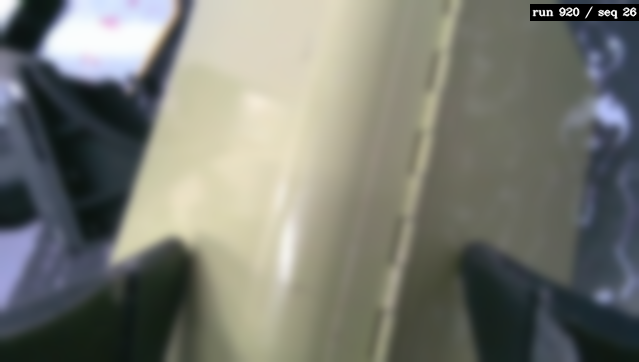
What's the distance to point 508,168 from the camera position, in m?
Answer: 0.172 m.
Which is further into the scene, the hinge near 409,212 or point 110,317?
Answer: The hinge near 409,212.
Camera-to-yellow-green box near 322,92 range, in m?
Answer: 0.120 m.
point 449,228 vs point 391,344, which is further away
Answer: Point 449,228.
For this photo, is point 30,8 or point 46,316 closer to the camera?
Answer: Point 46,316.
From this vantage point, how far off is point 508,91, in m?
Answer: 0.169 m.
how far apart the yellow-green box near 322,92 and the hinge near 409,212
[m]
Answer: 0.039 m.
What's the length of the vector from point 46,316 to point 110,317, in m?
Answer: 0.017 m.
